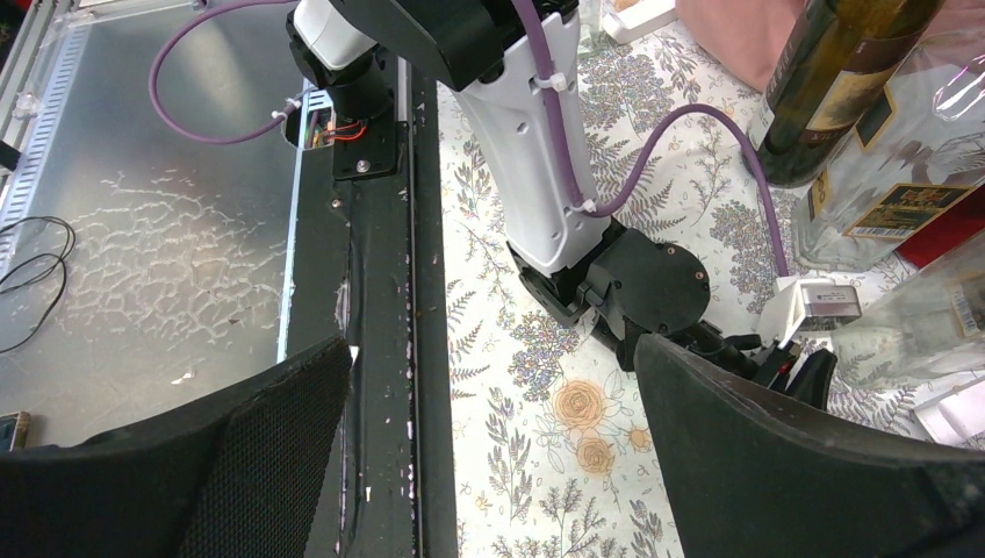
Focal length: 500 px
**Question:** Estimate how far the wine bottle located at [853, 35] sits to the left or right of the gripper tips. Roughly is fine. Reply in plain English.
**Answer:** The left-right offset of the wine bottle located at [853, 35] with respect to the end effector is 23cm to the right.

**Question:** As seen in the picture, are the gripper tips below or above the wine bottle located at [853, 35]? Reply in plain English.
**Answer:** In the picture, the gripper tips are below the wine bottle located at [853, 35].

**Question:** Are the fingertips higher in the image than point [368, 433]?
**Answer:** Yes.

